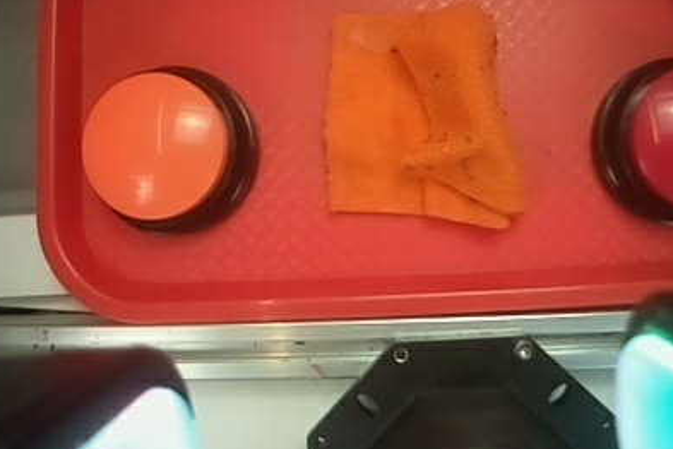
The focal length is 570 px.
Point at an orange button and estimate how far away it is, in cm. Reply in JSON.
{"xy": [154, 131], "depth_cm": 26.1}
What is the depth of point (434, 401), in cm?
25.5
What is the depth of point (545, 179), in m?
0.30
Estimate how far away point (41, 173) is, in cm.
27.9
